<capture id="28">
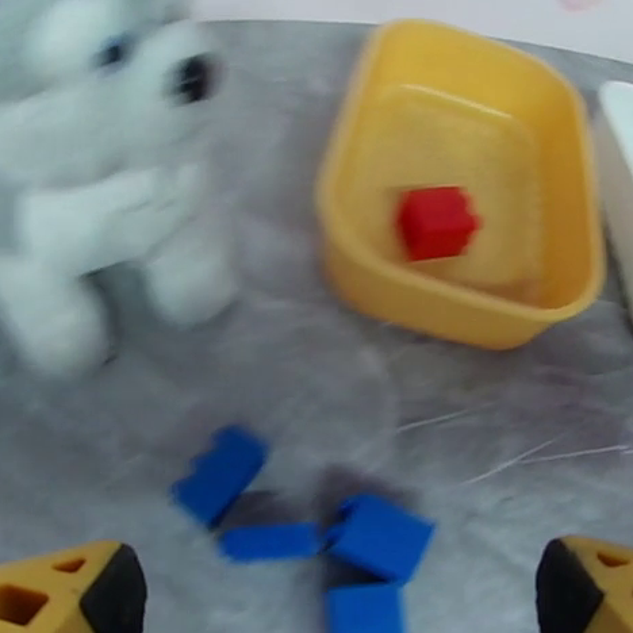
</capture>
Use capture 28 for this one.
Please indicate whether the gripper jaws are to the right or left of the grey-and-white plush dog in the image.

right

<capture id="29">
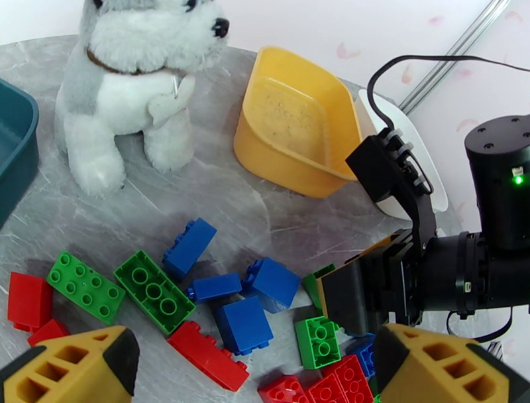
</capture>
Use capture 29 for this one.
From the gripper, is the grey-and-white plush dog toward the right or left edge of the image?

left

